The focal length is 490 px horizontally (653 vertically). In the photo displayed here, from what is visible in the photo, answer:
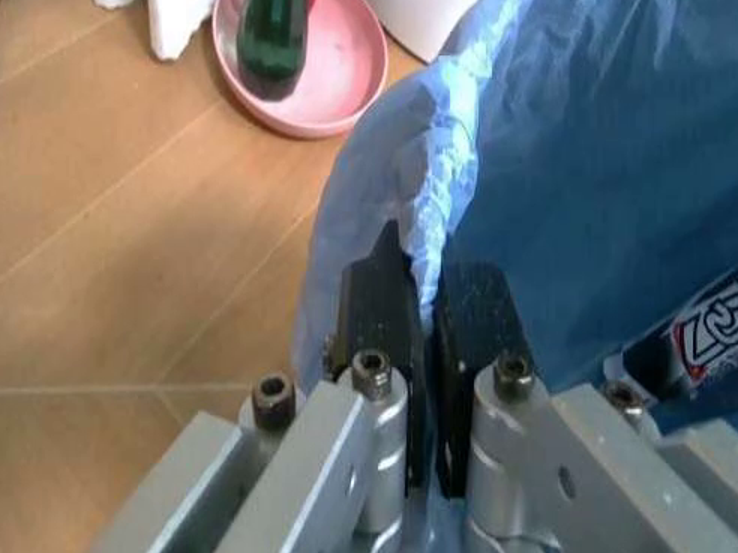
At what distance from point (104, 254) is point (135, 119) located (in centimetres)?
12.0

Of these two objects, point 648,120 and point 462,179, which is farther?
point 648,120

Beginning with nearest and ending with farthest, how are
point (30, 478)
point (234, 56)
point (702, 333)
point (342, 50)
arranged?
point (702, 333), point (30, 478), point (234, 56), point (342, 50)

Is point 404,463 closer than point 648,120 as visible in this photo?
Yes

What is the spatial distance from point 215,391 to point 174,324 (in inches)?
2.36

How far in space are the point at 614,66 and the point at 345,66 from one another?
1.540 ft

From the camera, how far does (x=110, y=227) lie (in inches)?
17.94

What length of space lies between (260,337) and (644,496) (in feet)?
1.415

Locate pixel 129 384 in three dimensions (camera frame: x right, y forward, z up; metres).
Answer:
(-0.204, 0.419, -0.069)

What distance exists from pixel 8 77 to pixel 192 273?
23.7 centimetres

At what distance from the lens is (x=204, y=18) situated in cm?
55.4

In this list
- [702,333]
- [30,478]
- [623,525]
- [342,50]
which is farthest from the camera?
[342,50]

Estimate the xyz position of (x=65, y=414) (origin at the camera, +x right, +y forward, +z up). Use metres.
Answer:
(-0.247, 0.398, -0.084)

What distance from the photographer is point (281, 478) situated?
0.232 ft

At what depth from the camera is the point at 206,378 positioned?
0.442m

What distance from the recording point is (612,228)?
0.217 m

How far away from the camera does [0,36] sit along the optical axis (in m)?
0.484

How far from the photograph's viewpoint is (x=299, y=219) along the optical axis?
52.3 centimetres

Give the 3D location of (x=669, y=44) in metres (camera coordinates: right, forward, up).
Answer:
(0.108, 0.169, 0.062)

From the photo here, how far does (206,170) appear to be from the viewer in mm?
506

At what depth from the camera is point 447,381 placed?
0.095 metres

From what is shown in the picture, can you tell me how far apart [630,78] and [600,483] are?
0.489 feet

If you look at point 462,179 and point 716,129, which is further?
point 716,129
